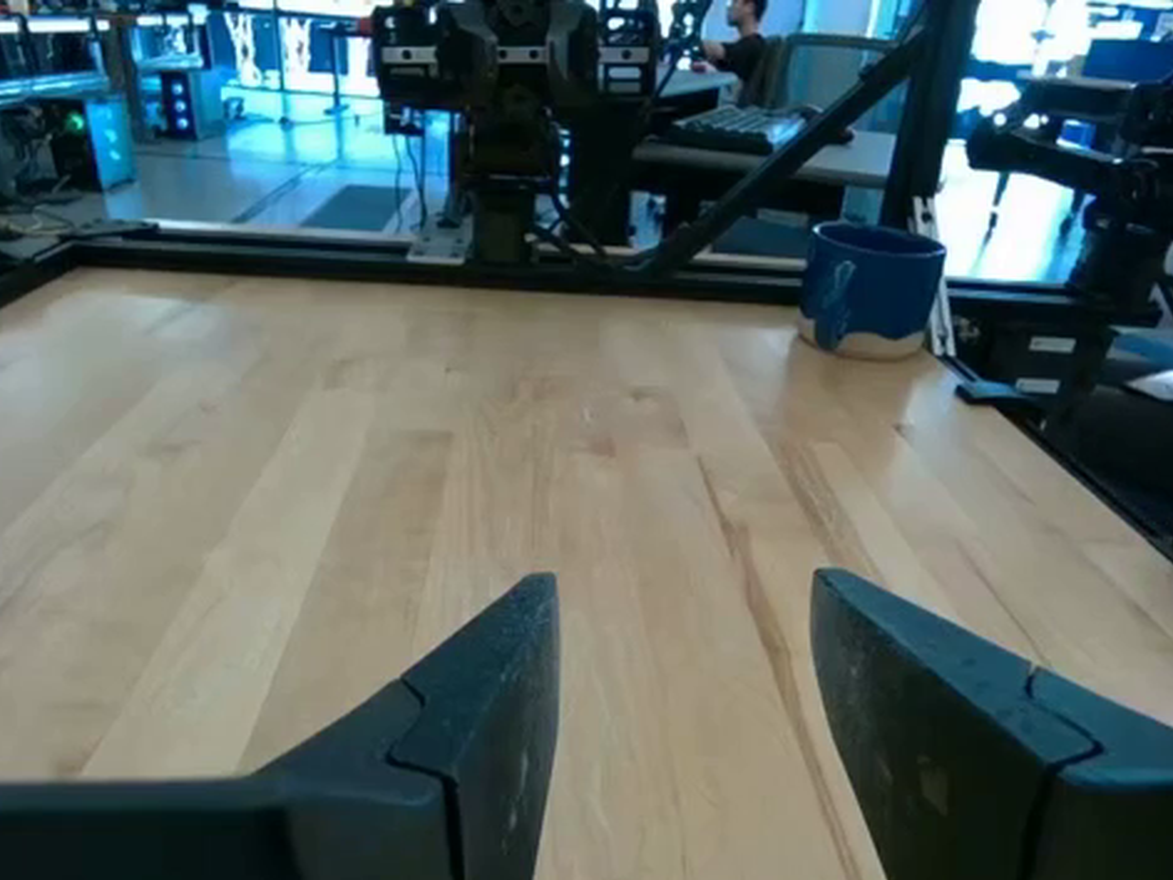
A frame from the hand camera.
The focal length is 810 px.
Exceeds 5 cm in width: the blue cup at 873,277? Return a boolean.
True
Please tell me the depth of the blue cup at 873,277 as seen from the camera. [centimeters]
Its depth is about 59.8 cm.
